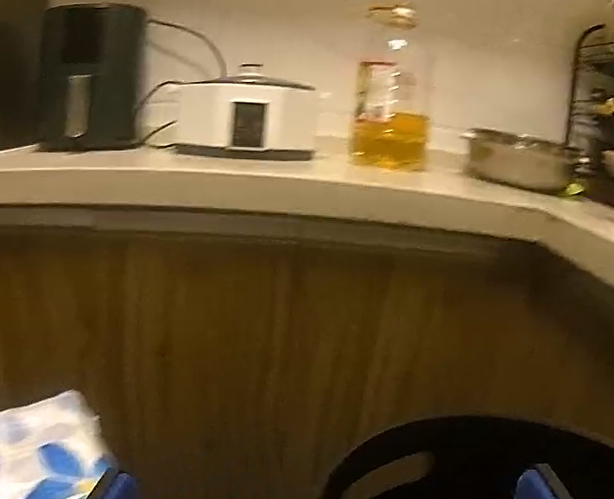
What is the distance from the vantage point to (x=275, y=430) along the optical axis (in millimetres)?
796

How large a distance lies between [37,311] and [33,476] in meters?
0.47

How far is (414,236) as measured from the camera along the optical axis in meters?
0.73

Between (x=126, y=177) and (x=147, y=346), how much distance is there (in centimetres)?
24.8

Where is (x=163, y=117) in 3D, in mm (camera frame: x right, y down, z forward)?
(-318, -302, 1146)

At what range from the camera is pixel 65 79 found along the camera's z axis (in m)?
0.90

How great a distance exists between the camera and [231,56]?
1174mm

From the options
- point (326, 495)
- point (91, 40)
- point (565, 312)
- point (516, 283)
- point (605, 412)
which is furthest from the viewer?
point (91, 40)

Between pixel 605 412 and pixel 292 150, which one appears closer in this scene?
pixel 605 412

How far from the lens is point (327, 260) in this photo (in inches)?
28.97

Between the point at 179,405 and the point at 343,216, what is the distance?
0.38m

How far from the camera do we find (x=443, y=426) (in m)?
0.30

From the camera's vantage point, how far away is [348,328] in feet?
2.50

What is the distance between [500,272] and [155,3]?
969mm

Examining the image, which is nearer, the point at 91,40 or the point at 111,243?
the point at 111,243

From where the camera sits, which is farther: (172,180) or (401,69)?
(401,69)

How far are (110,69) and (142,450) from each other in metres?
0.71

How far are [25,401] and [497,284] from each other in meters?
0.77

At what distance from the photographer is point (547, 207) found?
2.494ft

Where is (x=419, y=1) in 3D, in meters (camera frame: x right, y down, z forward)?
(0.259, -0.606, 1.170)

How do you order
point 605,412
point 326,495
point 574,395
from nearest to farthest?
point 326,495 < point 605,412 < point 574,395

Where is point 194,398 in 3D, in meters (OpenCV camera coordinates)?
(-0.172, 0.222, 0.774)

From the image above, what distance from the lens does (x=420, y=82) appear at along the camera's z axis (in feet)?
3.36
